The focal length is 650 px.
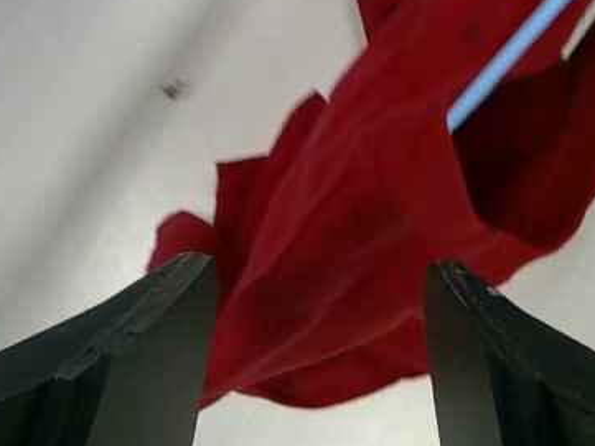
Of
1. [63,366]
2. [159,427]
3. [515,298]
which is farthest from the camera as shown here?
[515,298]

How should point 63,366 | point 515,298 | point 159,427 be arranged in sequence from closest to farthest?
1. point 63,366
2. point 159,427
3. point 515,298

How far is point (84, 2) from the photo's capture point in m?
0.474

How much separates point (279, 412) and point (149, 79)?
0.825 ft

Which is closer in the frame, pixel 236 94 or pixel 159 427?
pixel 159 427

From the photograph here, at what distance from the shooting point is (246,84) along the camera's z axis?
46.4cm

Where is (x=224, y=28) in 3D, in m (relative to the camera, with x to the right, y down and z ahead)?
(-0.052, -0.142, 0.468)

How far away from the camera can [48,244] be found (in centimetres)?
46.2

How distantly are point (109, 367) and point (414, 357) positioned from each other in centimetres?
35.6

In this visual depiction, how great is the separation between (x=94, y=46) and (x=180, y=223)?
145mm

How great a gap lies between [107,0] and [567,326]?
1.326ft

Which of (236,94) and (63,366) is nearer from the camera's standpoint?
(63,366)

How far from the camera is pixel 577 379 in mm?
77

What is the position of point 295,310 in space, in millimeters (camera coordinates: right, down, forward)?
(0, 27, 204)

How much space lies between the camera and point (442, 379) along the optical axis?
0.419 ft

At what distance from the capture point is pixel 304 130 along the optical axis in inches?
17.42

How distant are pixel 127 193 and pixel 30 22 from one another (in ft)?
0.481

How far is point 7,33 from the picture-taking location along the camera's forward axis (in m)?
0.475

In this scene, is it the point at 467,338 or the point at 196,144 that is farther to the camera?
the point at 196,144

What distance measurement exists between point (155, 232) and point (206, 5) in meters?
0.169

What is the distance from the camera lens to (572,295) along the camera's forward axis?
442 millimetres

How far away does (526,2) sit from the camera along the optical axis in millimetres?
181

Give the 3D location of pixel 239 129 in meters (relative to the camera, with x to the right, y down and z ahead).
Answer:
(-0.040, -0.067, 0.462)
